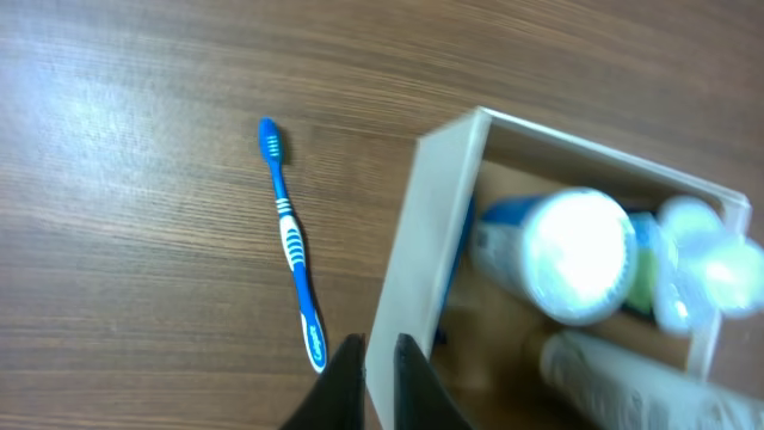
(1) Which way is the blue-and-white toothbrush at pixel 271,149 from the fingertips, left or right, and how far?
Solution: Close to 7.7 cm left.
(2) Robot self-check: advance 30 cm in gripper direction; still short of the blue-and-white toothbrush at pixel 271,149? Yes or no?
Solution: No
